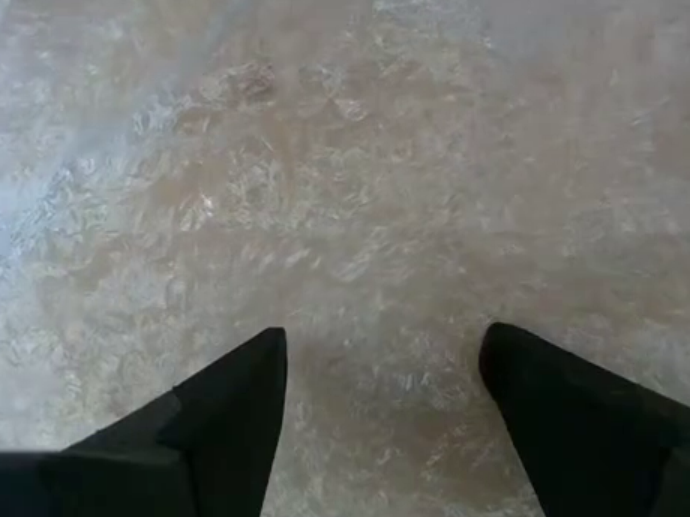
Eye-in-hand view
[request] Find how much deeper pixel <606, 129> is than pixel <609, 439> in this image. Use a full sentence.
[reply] Relative to the camera, pixel <606, 129> is deeper than pixel <609, 439> by 0.035 m.
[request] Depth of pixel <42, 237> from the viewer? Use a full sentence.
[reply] Pixel <42, 237> is at a depth of 0.130 m.
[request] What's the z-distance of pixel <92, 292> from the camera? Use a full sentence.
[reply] The estimated depth of pixel <92, 292> from the camera is 0.125 m.
